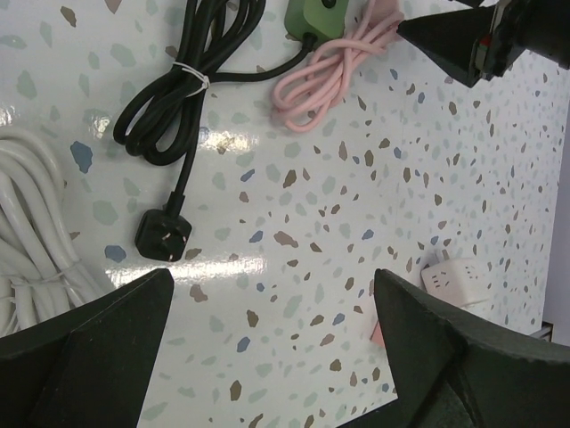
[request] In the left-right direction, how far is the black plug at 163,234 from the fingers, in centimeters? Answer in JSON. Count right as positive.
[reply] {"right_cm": -8.5}
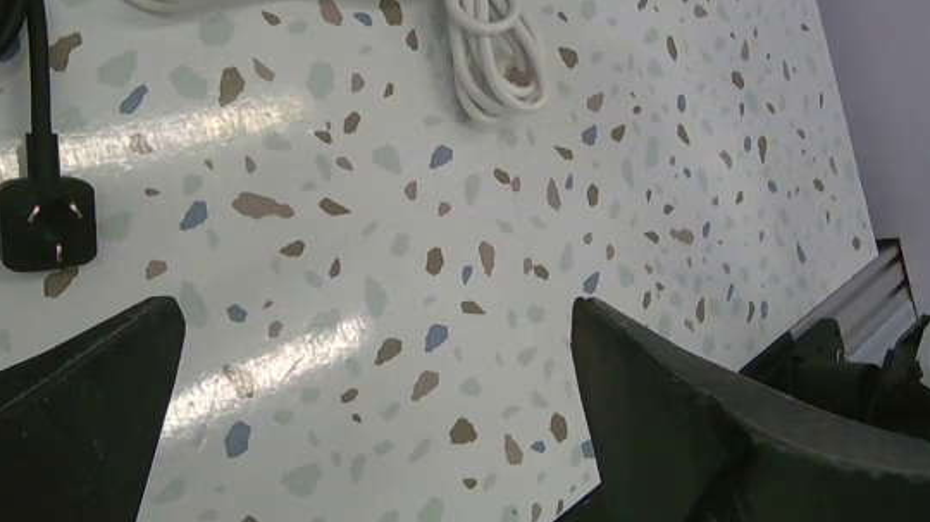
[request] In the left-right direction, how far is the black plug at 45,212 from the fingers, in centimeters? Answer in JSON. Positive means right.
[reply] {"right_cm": -13.0}
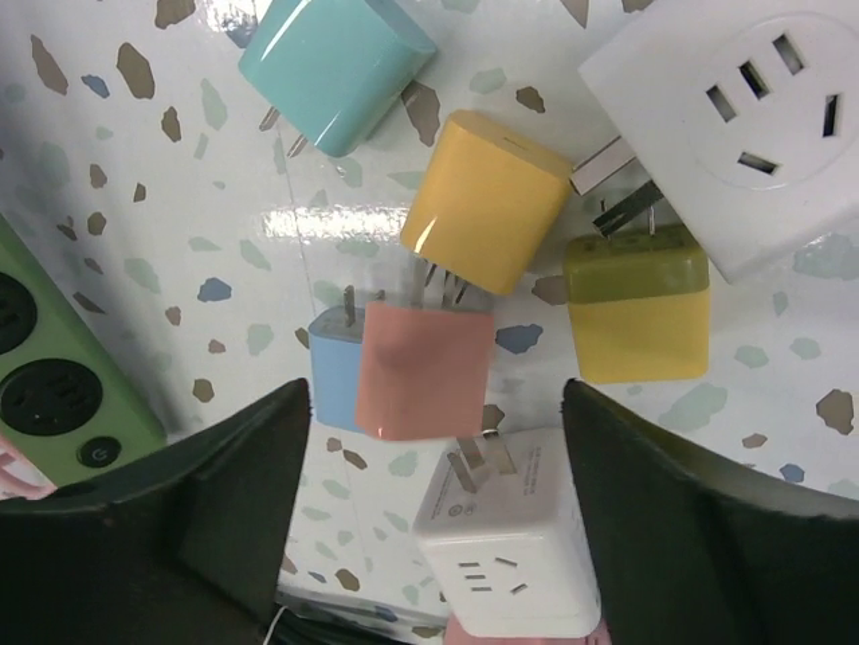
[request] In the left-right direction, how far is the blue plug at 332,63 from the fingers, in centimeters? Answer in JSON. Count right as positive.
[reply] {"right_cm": -2.9}
